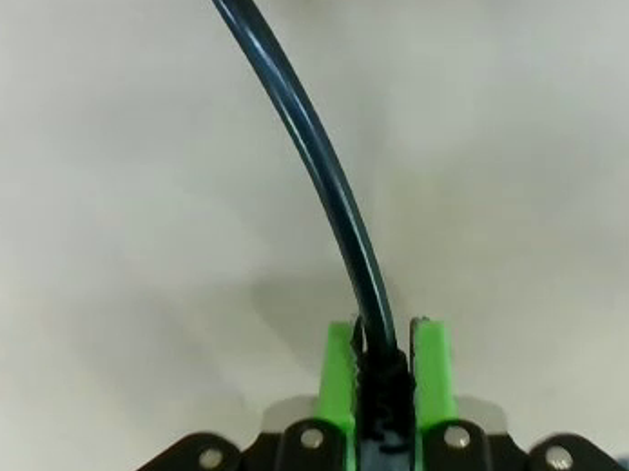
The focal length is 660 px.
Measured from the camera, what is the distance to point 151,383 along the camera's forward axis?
21.2 centimetres

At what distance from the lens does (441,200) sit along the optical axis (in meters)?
0.179

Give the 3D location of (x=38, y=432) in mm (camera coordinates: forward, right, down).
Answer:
(228, -105, 76)

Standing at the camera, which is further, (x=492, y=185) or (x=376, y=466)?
(x=492, y=185)

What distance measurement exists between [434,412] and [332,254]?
0.081 metres

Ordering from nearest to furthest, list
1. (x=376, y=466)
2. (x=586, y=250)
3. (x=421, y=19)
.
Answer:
(x=376, y=466), (x=421, y=19), (x=586, y=250)

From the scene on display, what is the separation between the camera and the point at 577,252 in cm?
18.2

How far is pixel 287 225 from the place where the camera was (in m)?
0.186

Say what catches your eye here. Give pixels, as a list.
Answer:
- cable (265, 78)

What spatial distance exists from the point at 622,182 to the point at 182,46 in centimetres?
12.9

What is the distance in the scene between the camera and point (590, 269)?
18.4 cm

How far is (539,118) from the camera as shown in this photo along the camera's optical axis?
16.8 cm

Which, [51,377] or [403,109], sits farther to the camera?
[51,377]

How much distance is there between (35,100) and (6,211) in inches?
1.51

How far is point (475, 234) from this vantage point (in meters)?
0.182

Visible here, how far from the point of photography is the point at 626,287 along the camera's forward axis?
0.185m

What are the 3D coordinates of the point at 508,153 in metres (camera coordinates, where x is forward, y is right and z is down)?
(0.173, 0.053, -0.022)
